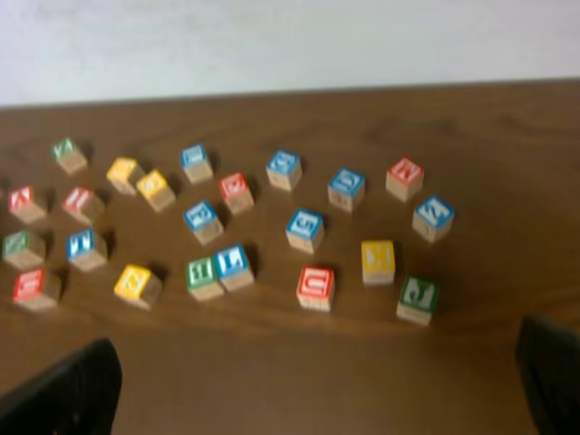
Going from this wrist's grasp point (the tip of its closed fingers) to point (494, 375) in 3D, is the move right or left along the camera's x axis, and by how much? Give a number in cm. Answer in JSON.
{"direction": "right", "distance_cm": 17.2}

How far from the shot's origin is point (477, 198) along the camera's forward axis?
0.422m

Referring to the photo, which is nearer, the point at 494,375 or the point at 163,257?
the point at 494,375

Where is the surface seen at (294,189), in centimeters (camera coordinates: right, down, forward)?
(0.6, -3.4, 47.0)

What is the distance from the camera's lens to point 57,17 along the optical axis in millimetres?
517

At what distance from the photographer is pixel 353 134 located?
50.2cm

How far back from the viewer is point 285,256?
423 mm

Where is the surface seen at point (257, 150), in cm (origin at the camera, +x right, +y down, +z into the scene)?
(-4.1, -8.8, 51.5)

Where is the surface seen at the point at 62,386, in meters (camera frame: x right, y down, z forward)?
(-0.044, 0.032, 0.076)

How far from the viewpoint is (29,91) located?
2.087 feet

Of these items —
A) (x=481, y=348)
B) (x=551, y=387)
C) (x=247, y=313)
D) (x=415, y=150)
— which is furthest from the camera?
(x=415, y=150)

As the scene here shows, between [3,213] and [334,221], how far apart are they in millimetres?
439

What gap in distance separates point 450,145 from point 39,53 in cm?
58.3

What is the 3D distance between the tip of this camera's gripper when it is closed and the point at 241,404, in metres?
0.292

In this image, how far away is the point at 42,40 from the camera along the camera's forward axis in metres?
0.550

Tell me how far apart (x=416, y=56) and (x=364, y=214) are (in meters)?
0.229

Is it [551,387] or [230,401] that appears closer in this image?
[551,387]

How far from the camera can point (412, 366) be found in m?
0.342

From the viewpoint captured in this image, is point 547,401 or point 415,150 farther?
point 415,150

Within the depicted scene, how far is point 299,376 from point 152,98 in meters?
0.471

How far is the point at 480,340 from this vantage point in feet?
1.128

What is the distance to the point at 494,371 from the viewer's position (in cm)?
32.9

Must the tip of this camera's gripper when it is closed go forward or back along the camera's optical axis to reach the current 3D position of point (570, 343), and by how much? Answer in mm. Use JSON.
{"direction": "back", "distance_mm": 22}

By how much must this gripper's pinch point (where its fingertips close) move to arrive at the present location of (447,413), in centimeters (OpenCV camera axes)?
(12.7, 12.8, 22.3)

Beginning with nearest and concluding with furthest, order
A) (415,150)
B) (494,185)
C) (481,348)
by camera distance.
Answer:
(481,348) → (494,185) → (415,150)

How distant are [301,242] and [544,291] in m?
0.236

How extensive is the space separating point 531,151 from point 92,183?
553 millimetres
